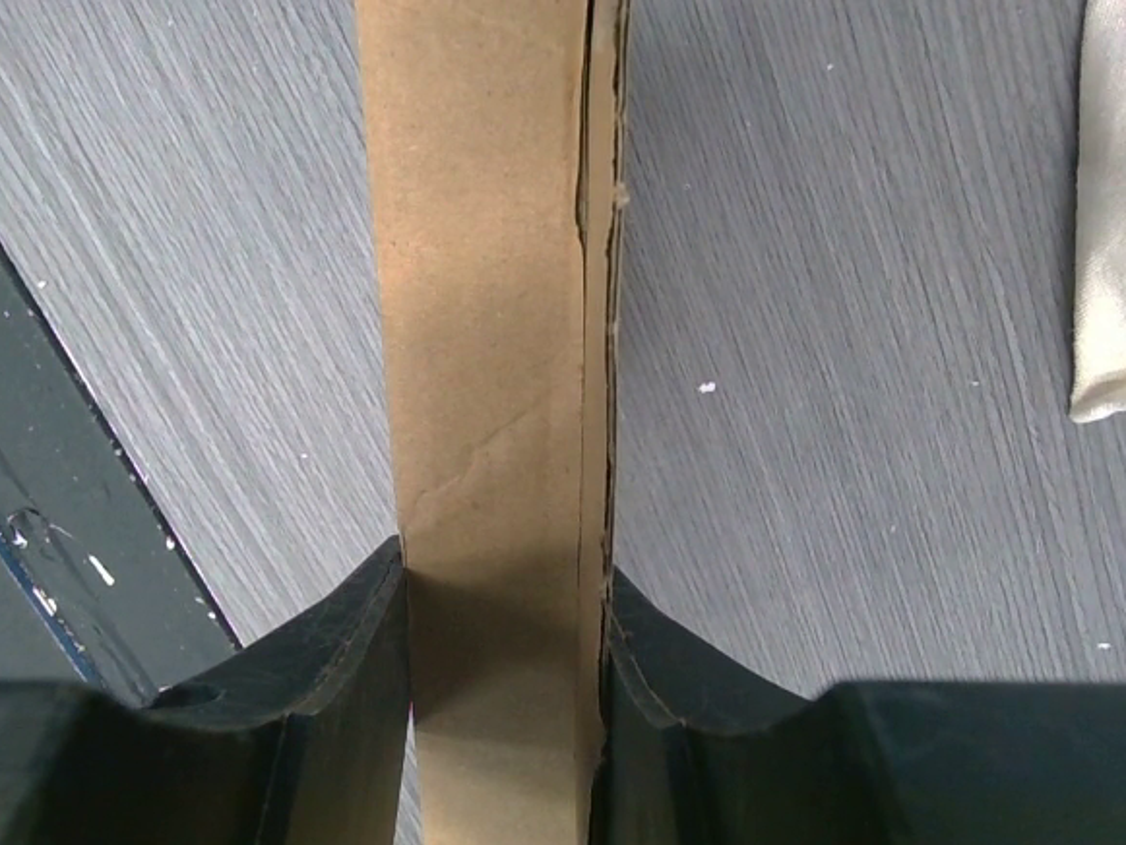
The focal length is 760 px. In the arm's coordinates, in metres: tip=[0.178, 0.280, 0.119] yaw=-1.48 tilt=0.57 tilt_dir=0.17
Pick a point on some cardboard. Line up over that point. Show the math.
Cardboard: pixel (491, 97)
Spot straight below the gripper: (494, 555)
Gap right in the picture ~ 0.002 m
Gap up in the picture ~ 0.077 m
Picture right, in the arm's axes = (cos(yaw), sin(yaw)) = (cos(-1.48), sin(-1.48)) = (0.091, -0.996)
Picture up, in the arm's axes = (-sin(yaw), cos(yaw)) = (0.996, 0.091)
Move = gap right * picture right + gap up * picture up = 0.002 * (0.091, -0.996) + 0.077 * (0.996, 0.091) = (0.077, 0.005) m
Target = tip + move = (0.178, 0.280) + (0.077, 0.005) = (0.255, 0.285) m
Distance to move = sqrt(0.077**2 + 0.005**2) = 0.077 m
Lined up before moving (within 0.02 m)? 0.077 >= 0.02, so no
